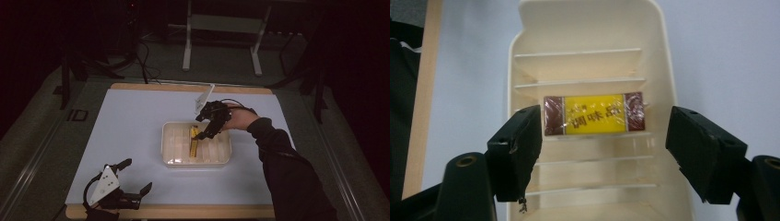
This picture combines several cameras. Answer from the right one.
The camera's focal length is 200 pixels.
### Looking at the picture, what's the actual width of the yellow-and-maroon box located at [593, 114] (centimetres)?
Somewhere near 2.1 cm.

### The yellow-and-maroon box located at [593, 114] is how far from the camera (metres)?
The yellow-and-maroon box located at [593, 114] sits about 0.115 m away.

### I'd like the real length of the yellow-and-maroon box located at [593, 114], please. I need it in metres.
Somewhere around 0.057 m.

